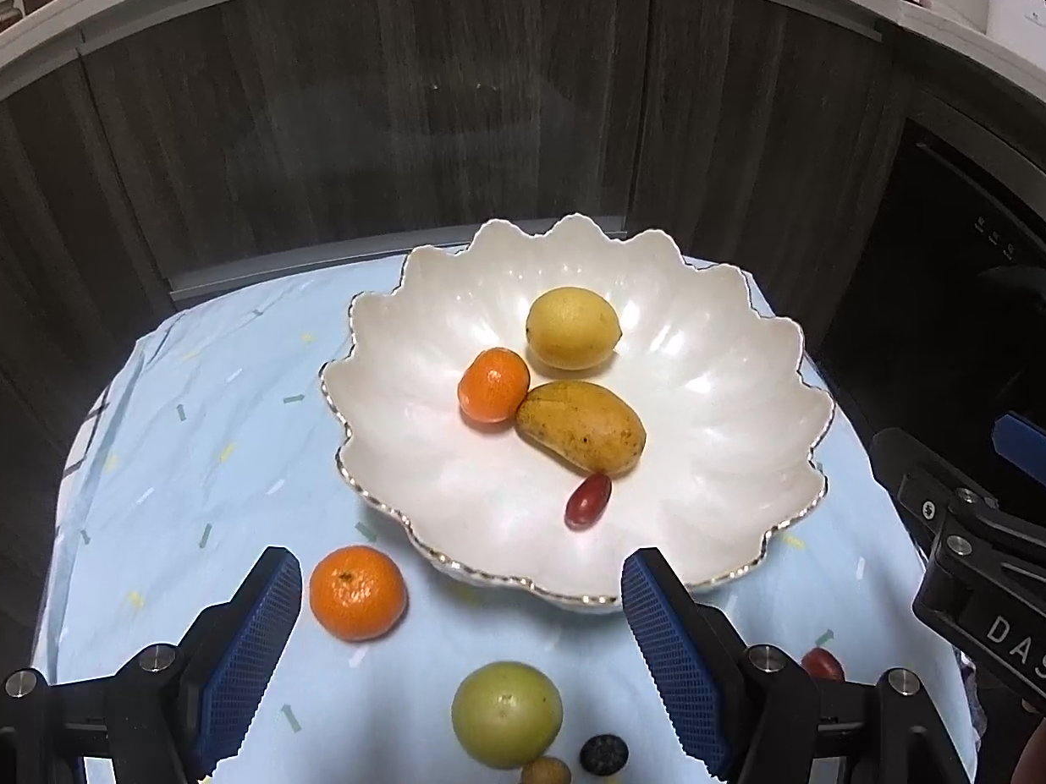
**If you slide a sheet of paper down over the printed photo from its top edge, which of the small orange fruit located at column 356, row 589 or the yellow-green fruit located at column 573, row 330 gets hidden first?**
The yellow-green fruit

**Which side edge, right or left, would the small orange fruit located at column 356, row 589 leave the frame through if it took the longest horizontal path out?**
Right

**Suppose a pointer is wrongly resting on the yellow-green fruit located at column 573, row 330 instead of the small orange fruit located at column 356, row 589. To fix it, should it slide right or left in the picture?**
Left

